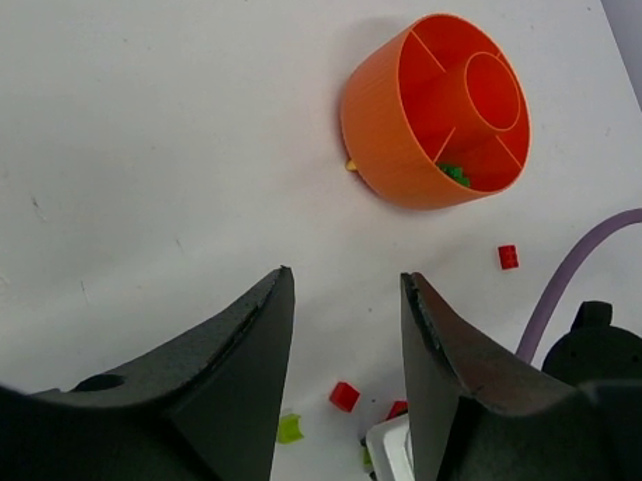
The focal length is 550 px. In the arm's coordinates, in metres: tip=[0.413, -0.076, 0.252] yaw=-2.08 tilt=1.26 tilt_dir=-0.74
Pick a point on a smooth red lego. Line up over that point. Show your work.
Smooth red lego: at (345, 394)
Spot straight below the gripper: (132, 337)
Error right in the image ≈ 0.159 m
Error up in the image ≈ -0.033 m
Image right, in the arm's axes = (cos(yaw), sin(yaw)) = (cos(-2.08), sin(-2.08)) = (-0.487, -0.873)
Image up, in the arm's axes = (-sin(yaw), cos(yaw)) = (0.873, -0.487)
Move = error right × image right + error up × image up = 0.159 × (-0.487, -0.873) + (-0.033) × (0.873, -0.487) = (-0.106, -0.123) m
New position = tip + move = (0.413, -0.076) + (-0.106, -0.123) = (0.307, -0.199) m
Distance to move = √((-0.106)² + (-0.123)²) = 0.162 m
Lined up before moving (within 0.02 m)? 0.162 ≥ 0.02, so no
